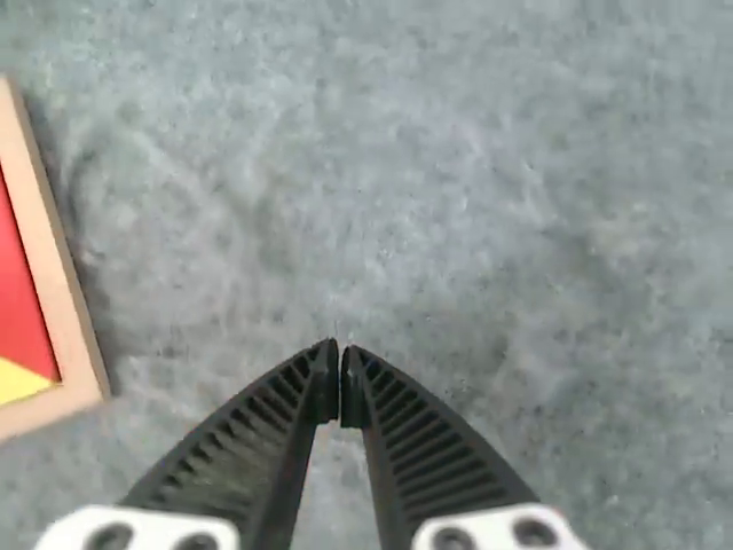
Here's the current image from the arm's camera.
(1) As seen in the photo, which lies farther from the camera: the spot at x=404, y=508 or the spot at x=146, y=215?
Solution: the spot at x=146, y=215
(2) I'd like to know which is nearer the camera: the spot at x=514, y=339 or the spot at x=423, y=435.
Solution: the spot at x=423, y=435
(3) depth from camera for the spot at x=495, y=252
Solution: approximately 189 mm
